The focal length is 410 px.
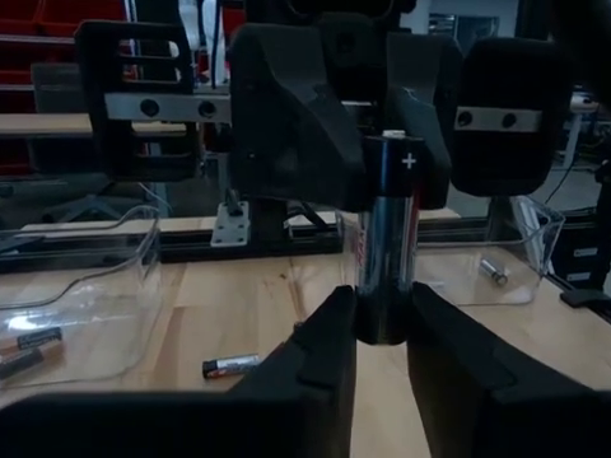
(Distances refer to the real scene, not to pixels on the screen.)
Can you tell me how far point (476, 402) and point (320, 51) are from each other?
0.116 metres

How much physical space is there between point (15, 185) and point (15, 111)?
54.9 centimetres

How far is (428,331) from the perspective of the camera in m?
0.079

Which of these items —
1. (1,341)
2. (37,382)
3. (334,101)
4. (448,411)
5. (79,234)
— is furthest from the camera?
(79,234)

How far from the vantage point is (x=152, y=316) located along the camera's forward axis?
1.496 ft

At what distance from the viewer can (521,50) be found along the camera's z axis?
0.504ft

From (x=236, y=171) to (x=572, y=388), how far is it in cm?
12.2

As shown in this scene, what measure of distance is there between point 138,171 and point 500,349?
15.0cm

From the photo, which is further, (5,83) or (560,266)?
(5,83)

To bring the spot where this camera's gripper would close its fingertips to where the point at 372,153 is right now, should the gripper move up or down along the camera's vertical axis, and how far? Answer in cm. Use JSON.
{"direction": "up", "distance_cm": 3.7}

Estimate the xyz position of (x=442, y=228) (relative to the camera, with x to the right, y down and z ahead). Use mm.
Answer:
(222, -1, 651)

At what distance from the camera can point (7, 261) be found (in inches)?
22.05

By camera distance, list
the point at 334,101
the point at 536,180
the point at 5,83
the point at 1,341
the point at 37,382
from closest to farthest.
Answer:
1. the point at 334,101
2. the point at 536,180
3. the point at 37,382
4. the point at 1,341
5. the point at 5,83

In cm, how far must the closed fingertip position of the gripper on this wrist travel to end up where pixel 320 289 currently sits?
40.1

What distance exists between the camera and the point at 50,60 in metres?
3.090

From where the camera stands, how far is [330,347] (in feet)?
0.230

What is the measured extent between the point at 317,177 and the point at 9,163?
3796 mm

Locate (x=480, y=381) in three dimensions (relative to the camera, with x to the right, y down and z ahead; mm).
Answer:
(26, 22, 58)

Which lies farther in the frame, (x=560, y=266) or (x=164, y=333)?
(x=560, y=266)

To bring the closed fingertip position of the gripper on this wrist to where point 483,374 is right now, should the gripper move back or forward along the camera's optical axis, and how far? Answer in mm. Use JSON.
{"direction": "back", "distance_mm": 49}

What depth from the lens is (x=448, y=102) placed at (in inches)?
5.72

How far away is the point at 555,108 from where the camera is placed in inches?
6.36

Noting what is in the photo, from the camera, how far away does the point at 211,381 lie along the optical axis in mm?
362

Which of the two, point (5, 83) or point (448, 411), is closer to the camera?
point (448, 411)

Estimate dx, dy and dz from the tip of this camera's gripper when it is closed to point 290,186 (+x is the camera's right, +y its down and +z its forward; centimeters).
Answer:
(-2.3, -3.4, 2.3)

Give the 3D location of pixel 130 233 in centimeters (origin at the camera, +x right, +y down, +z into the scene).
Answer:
(-25.7, 0.7, 63.0)

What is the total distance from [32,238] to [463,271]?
23.61 inches
